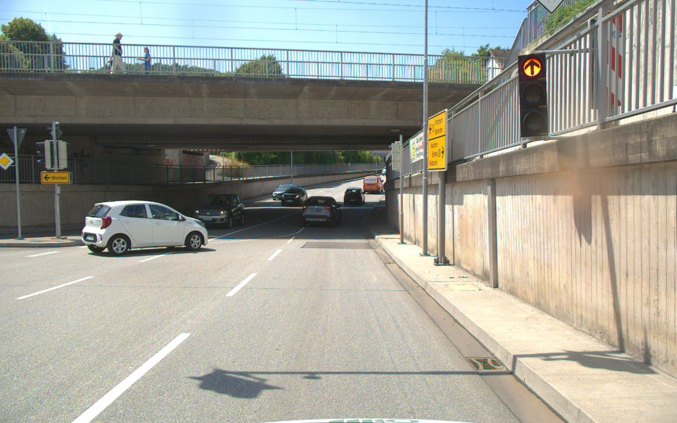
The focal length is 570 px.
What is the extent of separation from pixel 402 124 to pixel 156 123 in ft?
38.9

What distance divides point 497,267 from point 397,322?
2809 millimetres

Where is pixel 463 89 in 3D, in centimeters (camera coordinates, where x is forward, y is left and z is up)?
(2624, -548, 524)

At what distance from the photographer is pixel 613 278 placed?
572 centimetres

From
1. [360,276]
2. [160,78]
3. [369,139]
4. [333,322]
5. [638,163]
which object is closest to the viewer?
[638,163]

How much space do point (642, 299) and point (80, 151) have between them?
35.8 m

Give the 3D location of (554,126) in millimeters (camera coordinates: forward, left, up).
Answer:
(7353, -2715, 1001)

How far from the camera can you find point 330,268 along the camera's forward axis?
14.0m

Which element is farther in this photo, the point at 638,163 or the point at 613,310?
the point at 613,310

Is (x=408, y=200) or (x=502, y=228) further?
(x=408, y=200)

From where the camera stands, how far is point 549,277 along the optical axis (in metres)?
7.48

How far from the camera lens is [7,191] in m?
25.8

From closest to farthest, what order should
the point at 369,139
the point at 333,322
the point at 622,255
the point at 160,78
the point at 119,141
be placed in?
the point at 622,255
the point at 333,322
the point at 160,78
the point at 119,141
the point at 369,139

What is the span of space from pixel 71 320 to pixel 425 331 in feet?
15.2

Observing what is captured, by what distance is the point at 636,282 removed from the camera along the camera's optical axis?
5.27m

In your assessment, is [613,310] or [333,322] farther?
[333,322]

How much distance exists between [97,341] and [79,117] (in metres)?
22.1

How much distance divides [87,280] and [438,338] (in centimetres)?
769

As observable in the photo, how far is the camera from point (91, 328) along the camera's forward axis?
23.3ft

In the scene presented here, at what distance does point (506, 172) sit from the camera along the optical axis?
8.61 m

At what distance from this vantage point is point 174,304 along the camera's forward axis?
8.77 meters

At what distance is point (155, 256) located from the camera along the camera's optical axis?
52.9ft

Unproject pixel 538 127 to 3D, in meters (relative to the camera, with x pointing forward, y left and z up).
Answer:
(6.43, -2.20, 0.86)
